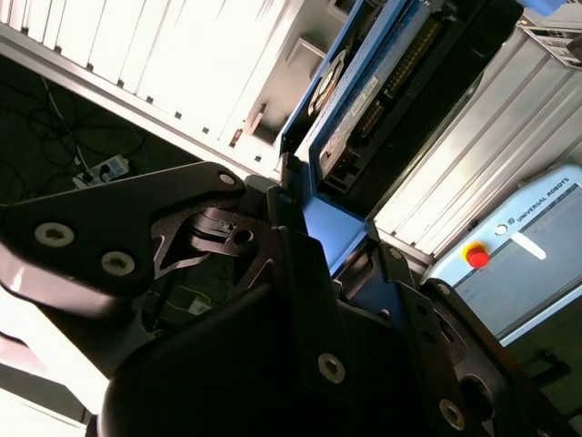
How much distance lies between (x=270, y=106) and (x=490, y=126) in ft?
0.95

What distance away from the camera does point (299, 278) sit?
0.275ft

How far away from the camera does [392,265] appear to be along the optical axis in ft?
0.40

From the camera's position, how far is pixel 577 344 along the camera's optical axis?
182.0 cm

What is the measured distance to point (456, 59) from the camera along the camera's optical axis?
4.25 inches

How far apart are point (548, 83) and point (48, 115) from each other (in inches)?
58.90

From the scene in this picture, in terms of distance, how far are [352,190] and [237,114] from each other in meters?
0.37

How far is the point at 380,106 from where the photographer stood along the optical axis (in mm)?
121

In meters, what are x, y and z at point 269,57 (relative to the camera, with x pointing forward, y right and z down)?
(0.434, -0.025, -0.192)

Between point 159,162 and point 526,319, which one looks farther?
point 159,162

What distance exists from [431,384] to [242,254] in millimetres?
63

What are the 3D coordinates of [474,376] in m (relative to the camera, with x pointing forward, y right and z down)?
(0.103, 0.053, 0.046)

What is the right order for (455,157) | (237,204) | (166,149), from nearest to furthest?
(237,204) < (455,157) < (166,149)

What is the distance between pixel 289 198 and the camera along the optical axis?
11.9 cm

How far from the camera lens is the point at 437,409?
0.07 metres

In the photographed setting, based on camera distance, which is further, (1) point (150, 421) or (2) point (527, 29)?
(2) point (527, 29)

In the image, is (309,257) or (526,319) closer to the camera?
(309,257)

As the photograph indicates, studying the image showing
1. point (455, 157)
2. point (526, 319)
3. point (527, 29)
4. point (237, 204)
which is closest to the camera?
point (237, 204)

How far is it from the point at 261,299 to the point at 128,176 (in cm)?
148.5

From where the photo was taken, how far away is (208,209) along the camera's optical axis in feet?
0.34

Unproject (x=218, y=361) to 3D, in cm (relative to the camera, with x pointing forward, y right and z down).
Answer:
(6.5, -1.3, 2.6)

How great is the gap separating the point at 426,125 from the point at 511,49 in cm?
41.3

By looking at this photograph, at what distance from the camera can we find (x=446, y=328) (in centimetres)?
11.4
